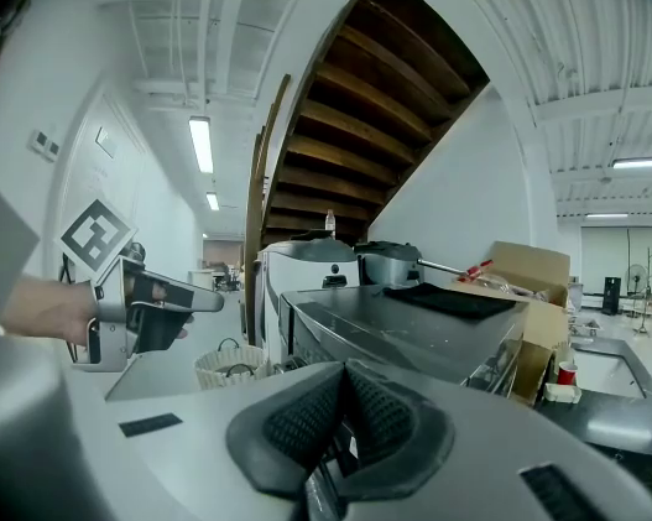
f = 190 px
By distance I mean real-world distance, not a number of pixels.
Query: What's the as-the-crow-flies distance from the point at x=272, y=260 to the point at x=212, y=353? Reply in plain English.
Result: Roughly 70.8 cm in a straight line.
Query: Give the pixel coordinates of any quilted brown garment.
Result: I don't see the quilted brown garment anywhere in the frame.
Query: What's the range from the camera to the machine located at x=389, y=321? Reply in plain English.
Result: 32.4 cm, roughly.
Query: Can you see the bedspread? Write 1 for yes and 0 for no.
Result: 0
